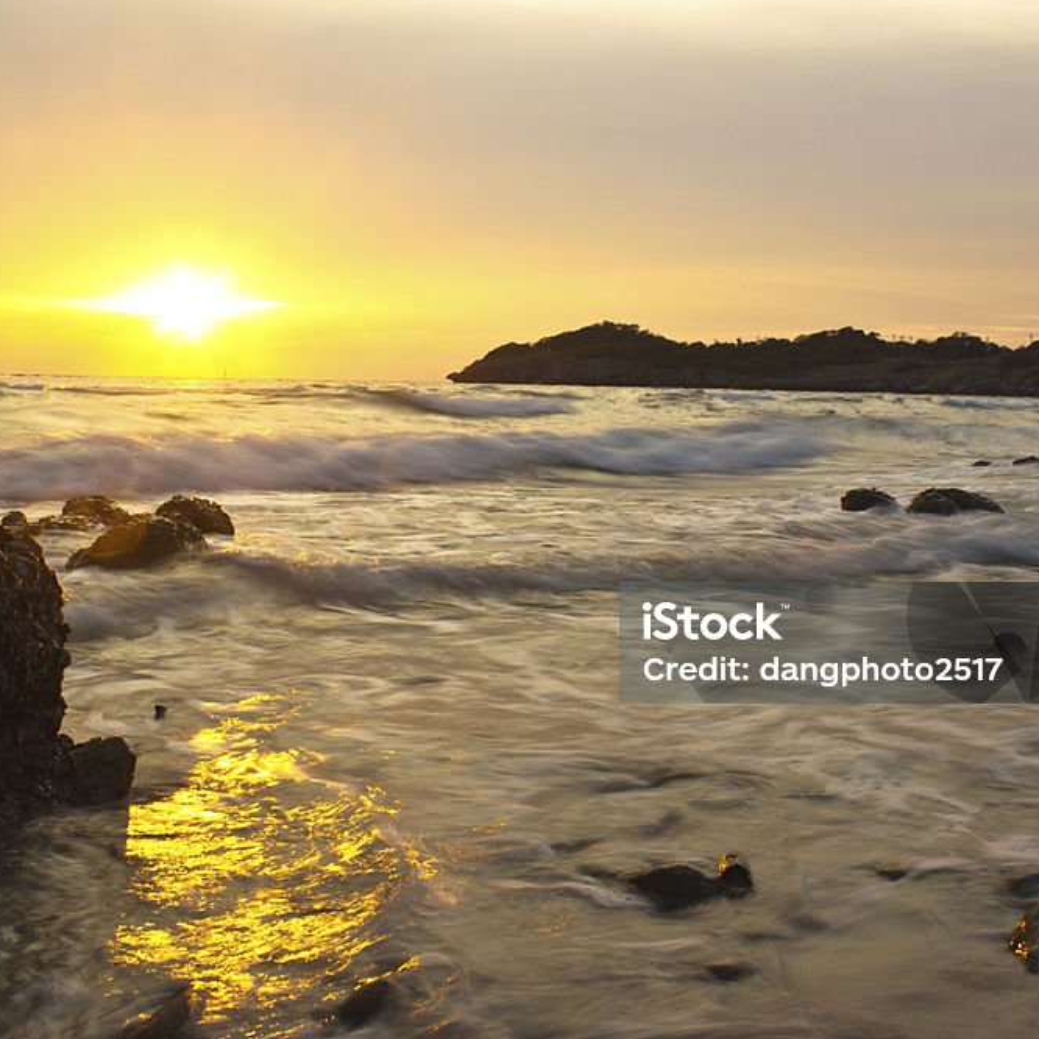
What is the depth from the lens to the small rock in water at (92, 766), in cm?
427.3
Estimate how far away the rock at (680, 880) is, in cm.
347.7
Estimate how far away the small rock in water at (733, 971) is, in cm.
302.3
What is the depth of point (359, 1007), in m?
2.836
